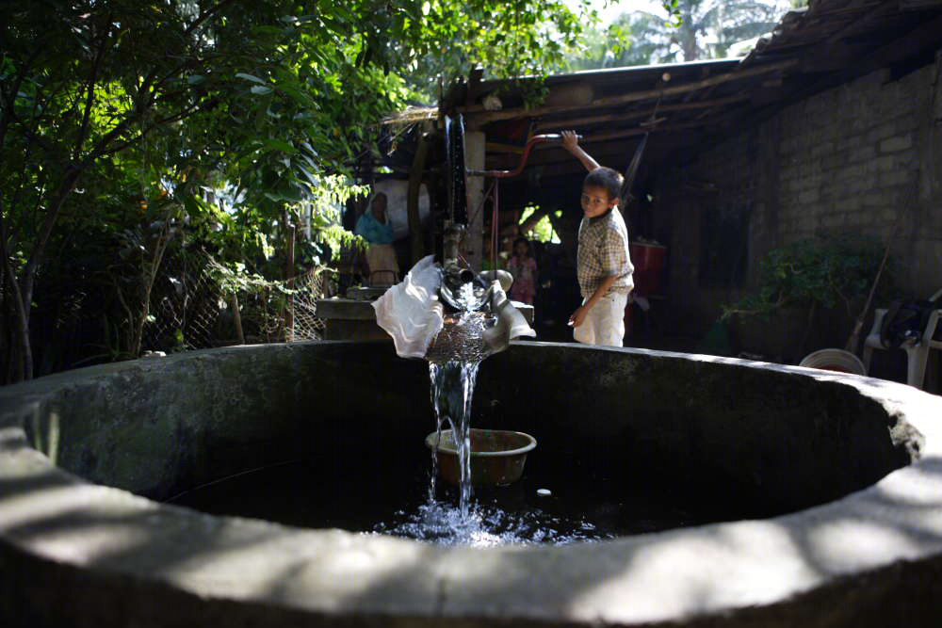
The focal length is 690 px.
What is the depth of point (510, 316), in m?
3.084
